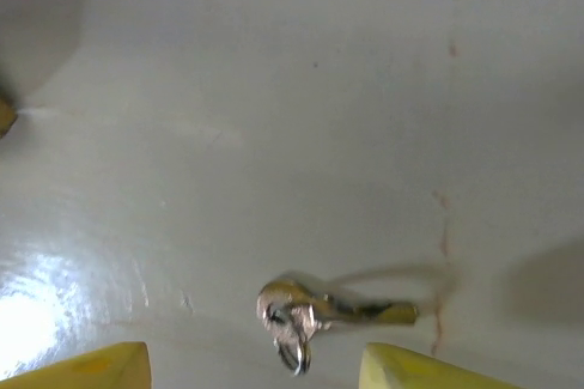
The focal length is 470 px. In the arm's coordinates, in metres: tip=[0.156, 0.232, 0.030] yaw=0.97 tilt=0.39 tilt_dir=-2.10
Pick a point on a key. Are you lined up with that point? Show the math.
Key: at (328, 311)
Spot straight below the gripper: (283, 313)
Offset right in the picture ≈ 0.011 m
Offset up in the picture ≈ 0.004 m
Picture right, in the arm's axes = (cos(yaw), sin(yaw)) = (cos(0.97), sin(0.97)) = (0.565, 0.825)
Picture up, in the arm's axes = (-sin(yaw), cos(yaw)) = (-0.825, 0.565)
Move = offset right · picture right + offset up · picture up = 0.011 · (0.565, 0.825) + 0.004 · (-0.825, 0.565) = (0.003, 0.011) m
Goal = tip + move = (0.156, 0.232) + (0.003, 0.011) = (0.159, 0.243) m
Length of the move = √(0.003² + 0.011²) = 0.011 m
Lined up (within 0.02 m)? 0.011 < 0.02, so yes
